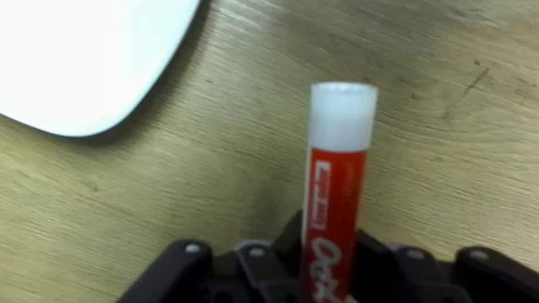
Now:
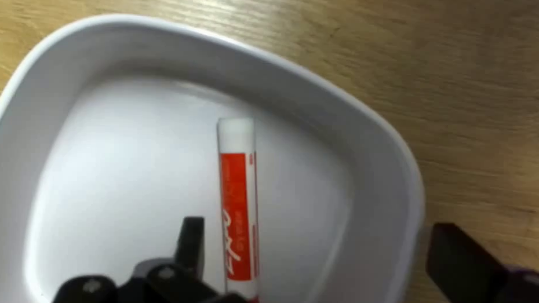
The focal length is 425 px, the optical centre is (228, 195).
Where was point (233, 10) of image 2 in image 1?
out of view
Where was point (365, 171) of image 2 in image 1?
out of view
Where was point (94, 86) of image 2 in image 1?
out of view
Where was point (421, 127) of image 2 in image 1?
out of view
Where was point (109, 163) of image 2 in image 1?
out of view
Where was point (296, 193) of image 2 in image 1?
out of view
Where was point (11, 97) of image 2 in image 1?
out of view
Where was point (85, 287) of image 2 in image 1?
on the gripper
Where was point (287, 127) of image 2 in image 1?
out of view
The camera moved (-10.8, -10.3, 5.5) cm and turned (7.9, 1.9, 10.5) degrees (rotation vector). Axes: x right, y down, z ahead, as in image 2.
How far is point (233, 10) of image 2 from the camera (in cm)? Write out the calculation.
Same point in image 1: out of view, so can't triangulate
Depth by eye ≈ 21.6 cm
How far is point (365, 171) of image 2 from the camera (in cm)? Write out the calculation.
Same point in image 1: out of view, so can't triangulate
Depth by eye ≈ 20.9 cm
